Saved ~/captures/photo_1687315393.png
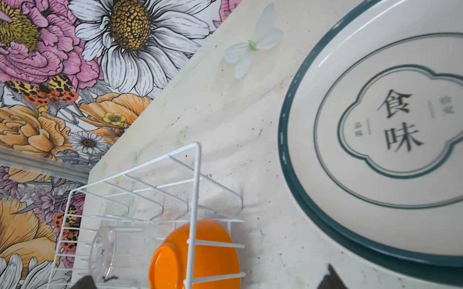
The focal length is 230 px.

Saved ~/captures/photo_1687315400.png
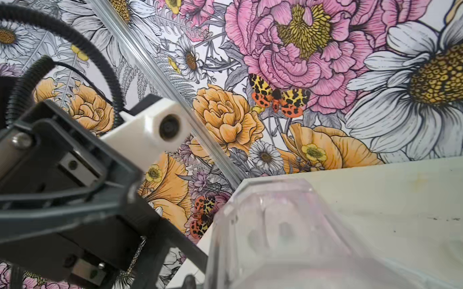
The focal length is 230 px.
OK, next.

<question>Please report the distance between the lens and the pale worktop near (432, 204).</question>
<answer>The depth is 37.6 centimeters.</answer>
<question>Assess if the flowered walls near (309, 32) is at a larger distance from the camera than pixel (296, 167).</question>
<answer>no</answer>
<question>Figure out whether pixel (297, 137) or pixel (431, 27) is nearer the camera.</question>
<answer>Pixel (431, 27) is nearer the lens.</answer>
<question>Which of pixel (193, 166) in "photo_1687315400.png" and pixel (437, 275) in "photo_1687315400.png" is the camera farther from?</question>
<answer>Looks like pixel (193, 166) in "photo_1687315400.png".</answer>
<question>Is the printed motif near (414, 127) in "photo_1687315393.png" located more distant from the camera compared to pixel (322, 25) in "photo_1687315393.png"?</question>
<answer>no</answer>
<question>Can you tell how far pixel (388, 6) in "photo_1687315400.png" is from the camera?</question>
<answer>About 36.9 centimeters.</answer>
